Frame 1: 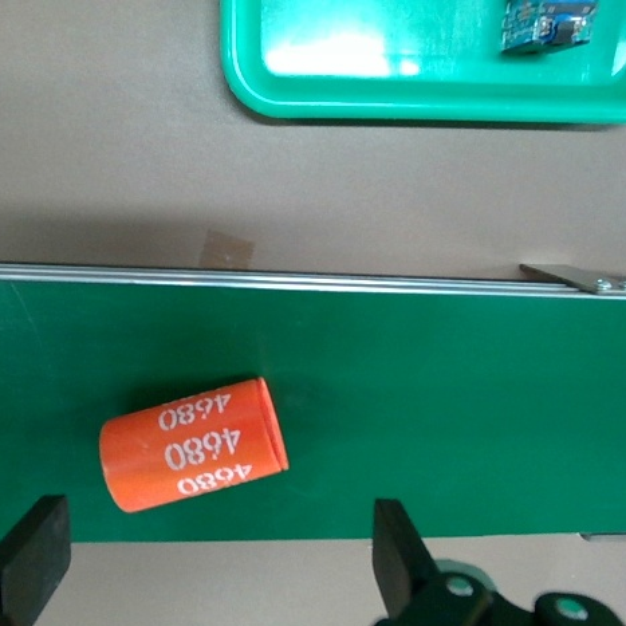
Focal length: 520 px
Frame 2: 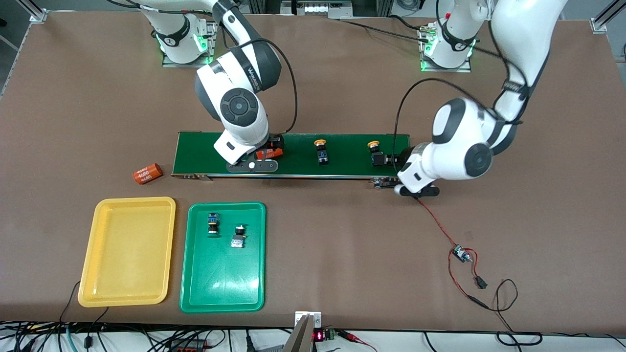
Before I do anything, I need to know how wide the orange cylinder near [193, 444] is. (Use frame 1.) About 4.5 cm
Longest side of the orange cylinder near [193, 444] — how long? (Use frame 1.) About 8.2 cm
